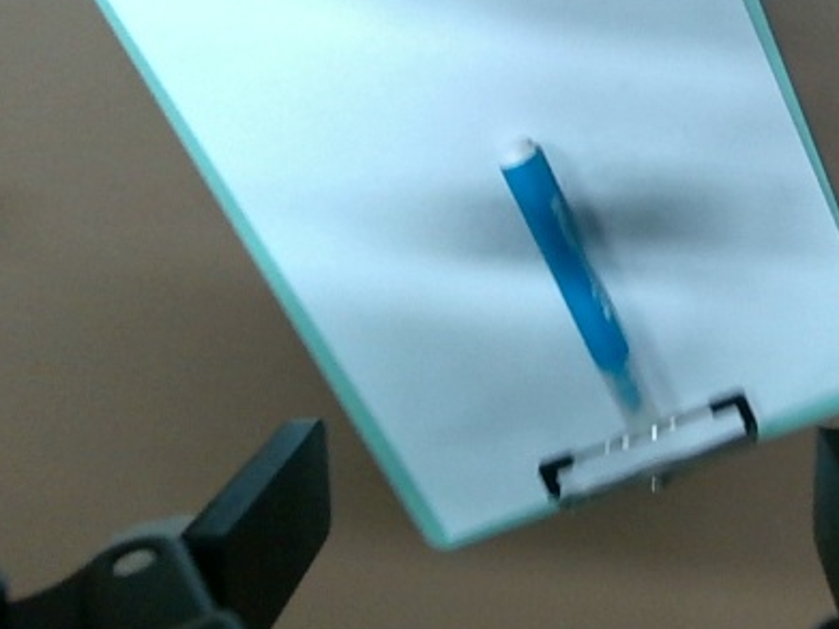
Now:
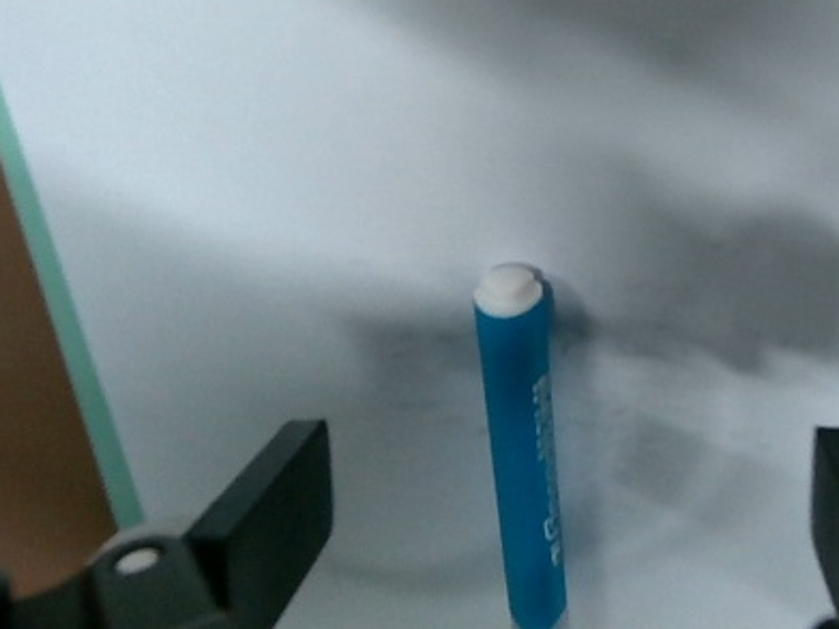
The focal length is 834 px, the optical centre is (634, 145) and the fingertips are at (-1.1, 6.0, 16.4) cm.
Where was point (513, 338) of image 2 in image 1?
[528, 179]
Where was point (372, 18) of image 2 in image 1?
[398, 27]
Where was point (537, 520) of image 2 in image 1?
[587, 291]
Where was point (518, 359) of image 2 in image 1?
[536, 193]
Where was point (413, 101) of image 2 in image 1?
[431, 68]
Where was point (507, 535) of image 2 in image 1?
[573, 309]
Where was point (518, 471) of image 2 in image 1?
[563, 263]
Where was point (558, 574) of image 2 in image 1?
[614, 325]
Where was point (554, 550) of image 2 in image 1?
[606, 309]
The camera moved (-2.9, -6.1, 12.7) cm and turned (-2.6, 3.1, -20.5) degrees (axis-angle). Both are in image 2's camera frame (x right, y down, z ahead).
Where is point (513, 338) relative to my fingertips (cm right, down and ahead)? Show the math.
In image 1: (528, 179)
Lens distortion: small
With the camera's turn undone = (528, 179) rotated by (2.6, -3.1, 20.5) degrees = (484, 94)
Shift in y = 94 - 338 = -244 px
Pixels from centre = 94 - 145 = -51 px
Depth = (focal length × move down - pixels from centre × move ahead) / shift = (834 × (-6.1) - (-51) × 12.7) / (-244) = (-5087.4 - (-647.7)) / (-244) = -4439.7 / (-244) = 18.2 cm
Right of the camera = (x - centre x) × depth / focal length = (513 - 634) × 18.2 / 834 = -2.6 cm
Down from the camera = (y - centre y) × depth / focal length = (338 - 145) × 18.2 / 834 = 4.2 cm
From the fingertips = (right, down, depth) - fingertips = (-2.6, 4.2, 18.2) - (-1.1, 6.0, 16.4) = (-1.5, -1.8, 1.8) cm
If I closed now, would that point be between the fingertips? no
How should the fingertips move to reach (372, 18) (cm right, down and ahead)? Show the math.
In image 1: (398, 27)
Lens distortion: small
With the camera's turn undone = (398, 27) rotated by (2.6, -3.1, 20.5) degrees = (412, -99)
Shift in y = -99 - 18 = -117 px
Pixels from centre = -99 - 145 = -244 px
Depth = (focal length × move down - pixels from centre × move ahead) / shift = (834 × (-6.1) - (-244) × 12.7) / (-117) = (-5087.4 - (-3098.8)) / (-117) = -1988.6 / (-117) = 17.0 cm
Right of the camera = (x - centre x) × depth / focal length = (372 - 634) × 17.0 / 834 = -5.3 cm
Down from the camera = (y - centre y) × depth / focal length = (18 - 145) × 17.0 / 834 = -2.6 cm
From the fingertips = (right, down, depth) - fingertips = (-5.3, -2.6, 17.0) - (-1.1, 6.0, 16.4) = (-4.2, -8.6, 0.6) cm
If I closed now, would that point be between the fingertips? no
